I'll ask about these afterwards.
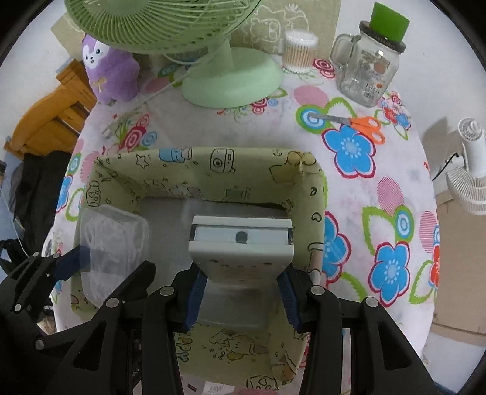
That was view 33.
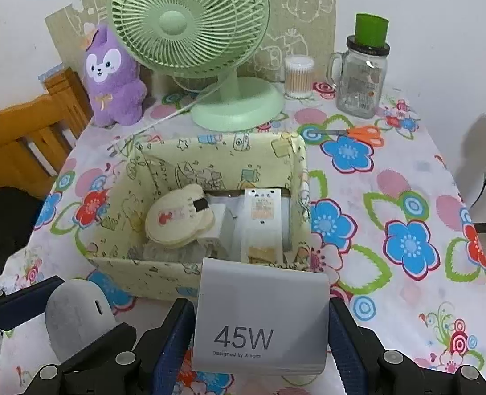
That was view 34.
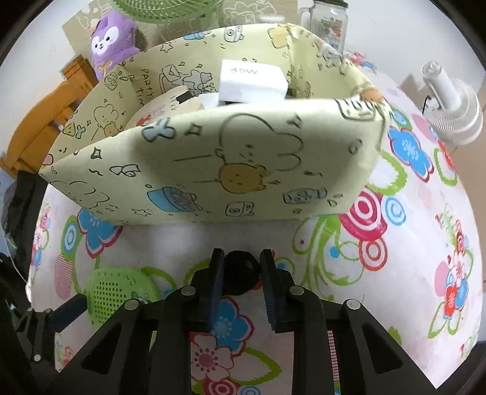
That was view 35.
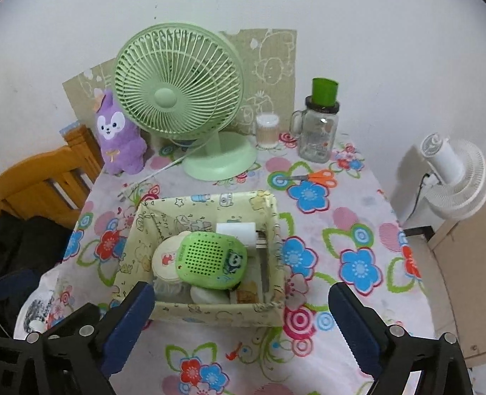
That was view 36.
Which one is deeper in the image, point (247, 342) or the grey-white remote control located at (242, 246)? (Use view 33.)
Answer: Point (247, 342)
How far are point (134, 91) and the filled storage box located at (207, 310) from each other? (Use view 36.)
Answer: Roughly 313 millimeters
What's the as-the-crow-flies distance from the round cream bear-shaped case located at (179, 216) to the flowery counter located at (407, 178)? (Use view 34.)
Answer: Roughly 323 millimeters
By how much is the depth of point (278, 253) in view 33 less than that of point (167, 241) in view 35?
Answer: 68 millimeters
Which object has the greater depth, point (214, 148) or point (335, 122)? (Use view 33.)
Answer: Point (335, 122)
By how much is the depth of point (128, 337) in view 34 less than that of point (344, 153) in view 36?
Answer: 388 millimeters
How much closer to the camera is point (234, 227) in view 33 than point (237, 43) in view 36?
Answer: 322 millimeters
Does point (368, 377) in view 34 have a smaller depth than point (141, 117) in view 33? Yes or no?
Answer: Yes
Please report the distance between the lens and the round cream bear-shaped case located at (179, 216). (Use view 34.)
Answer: Roughly 291 millimeters
